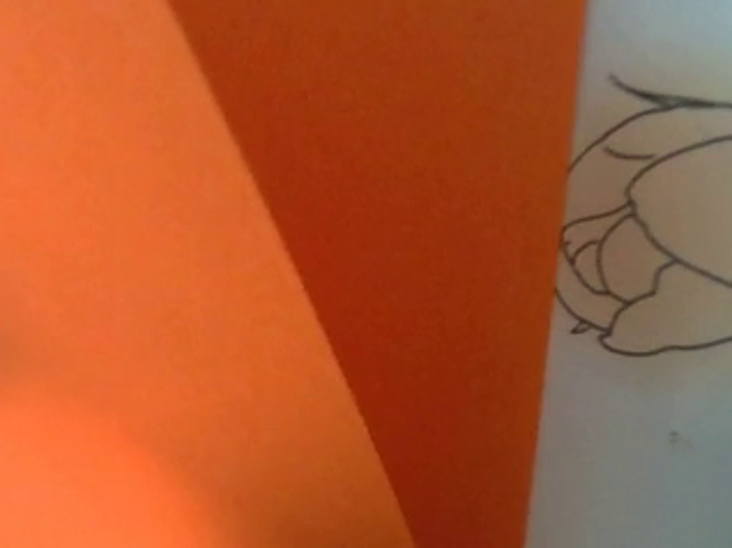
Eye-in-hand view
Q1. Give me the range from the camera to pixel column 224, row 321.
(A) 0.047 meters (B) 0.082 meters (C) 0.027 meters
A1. B

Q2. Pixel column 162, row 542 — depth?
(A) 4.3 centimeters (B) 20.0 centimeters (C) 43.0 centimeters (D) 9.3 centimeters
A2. D

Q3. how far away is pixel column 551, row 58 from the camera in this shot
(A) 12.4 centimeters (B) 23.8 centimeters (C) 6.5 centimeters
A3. C

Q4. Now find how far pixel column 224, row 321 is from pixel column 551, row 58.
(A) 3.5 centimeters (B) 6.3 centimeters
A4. A

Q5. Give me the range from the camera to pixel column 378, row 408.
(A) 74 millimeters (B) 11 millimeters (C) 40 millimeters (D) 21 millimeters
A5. A

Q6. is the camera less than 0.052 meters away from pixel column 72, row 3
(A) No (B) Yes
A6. A

